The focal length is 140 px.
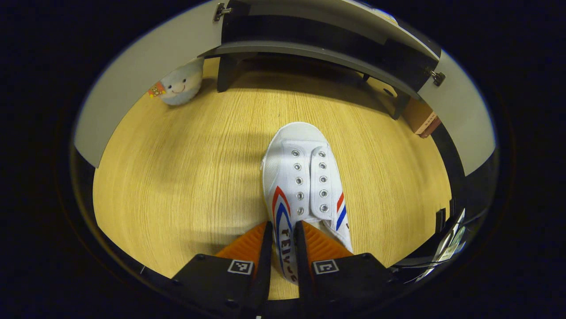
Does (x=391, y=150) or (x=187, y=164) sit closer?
(x=187, y=164)

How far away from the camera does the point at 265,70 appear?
334 millimetres

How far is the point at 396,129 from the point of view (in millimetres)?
295

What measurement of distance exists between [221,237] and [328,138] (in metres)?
0.236

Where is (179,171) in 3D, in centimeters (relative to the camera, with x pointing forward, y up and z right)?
(16.8, -1.7, -15.2)

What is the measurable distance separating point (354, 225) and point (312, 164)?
126 mm

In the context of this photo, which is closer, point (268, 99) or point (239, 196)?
point (239, 196)

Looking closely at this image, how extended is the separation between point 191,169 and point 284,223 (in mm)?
151

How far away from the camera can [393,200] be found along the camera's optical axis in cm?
19.4

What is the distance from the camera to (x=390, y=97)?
1.368 ft

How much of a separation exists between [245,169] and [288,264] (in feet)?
0.473

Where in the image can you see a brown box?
[422,122]

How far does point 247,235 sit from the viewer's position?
0.110 m

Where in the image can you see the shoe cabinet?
[318, 48]

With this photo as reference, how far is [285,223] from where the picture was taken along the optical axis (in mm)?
126

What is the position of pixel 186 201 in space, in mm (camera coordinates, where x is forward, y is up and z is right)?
(150, -61, -129)

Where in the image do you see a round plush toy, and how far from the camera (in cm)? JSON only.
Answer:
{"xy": [179, 82], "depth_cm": 17.1}

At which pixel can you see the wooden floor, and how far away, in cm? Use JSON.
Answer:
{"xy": [185, 177], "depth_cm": 16.6}

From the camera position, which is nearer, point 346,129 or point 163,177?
point 163,177

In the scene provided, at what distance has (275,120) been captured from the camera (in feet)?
0.776

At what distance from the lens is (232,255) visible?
7.7cm
